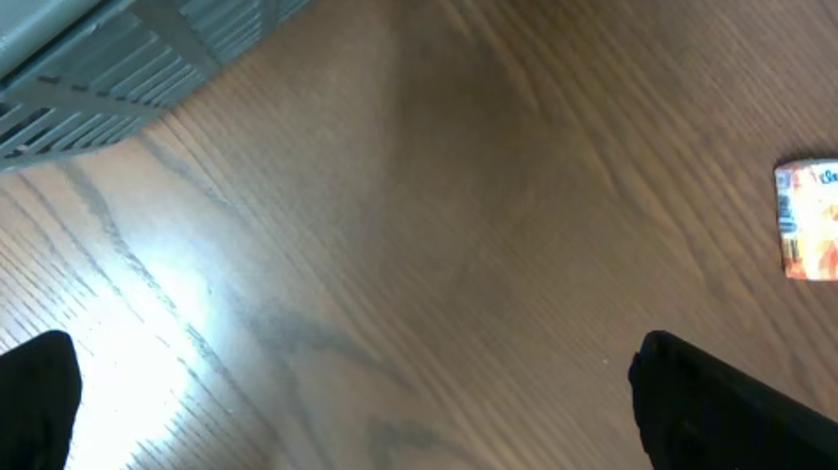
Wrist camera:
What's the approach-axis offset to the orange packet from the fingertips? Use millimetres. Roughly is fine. about 242 millimetres
